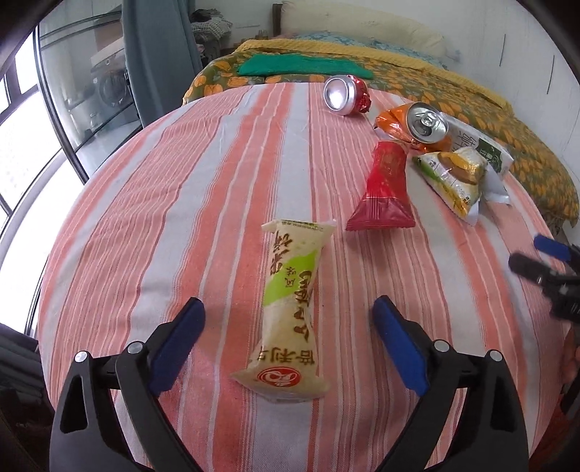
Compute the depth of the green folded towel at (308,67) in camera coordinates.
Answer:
42.6 cm
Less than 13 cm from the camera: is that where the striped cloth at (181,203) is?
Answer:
No
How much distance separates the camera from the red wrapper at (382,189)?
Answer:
12.8 cm
